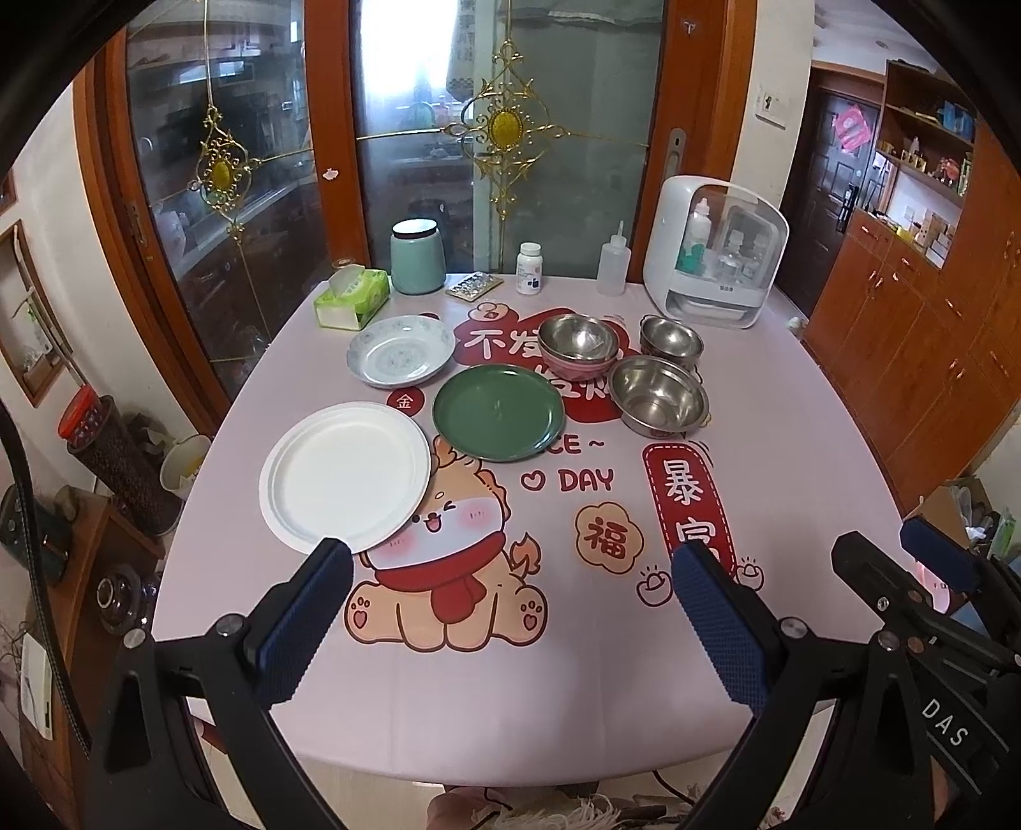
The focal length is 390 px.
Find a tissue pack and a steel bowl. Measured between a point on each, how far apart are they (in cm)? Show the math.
Tissue pack: pixel (353, 297), depth ~ 63.9 cm
Steel bowl: pixel (575, 336), depth ~ 58.8 cm
Gap in the image plane ~ 39.3 cm
Depth gap = 63.9 - 58.8 = 5.1 cm
Straight-line distance = sqrt(gap in the image plane**2 + depth gap**2) = sqrt(39.3**2 + 5.1**2) = 39.6 cm
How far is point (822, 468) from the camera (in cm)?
49.1
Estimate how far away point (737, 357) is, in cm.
66.4
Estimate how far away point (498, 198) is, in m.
0.71
